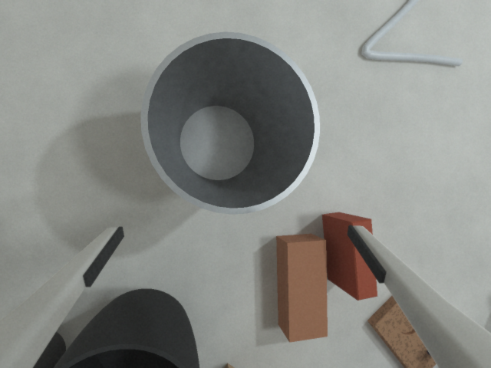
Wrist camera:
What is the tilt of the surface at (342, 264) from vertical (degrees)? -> 0°.
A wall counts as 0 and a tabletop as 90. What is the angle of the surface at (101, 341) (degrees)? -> 0°.
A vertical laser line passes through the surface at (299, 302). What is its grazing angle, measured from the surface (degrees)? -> 90°.
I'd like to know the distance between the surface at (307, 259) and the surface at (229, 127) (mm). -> 113 millimeters.
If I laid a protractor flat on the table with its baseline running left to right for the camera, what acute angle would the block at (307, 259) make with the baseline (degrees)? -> 89°.
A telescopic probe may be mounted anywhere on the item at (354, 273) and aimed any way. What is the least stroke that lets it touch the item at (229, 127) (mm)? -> 64 millimeters.
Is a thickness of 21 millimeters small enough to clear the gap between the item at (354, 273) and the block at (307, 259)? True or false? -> False.
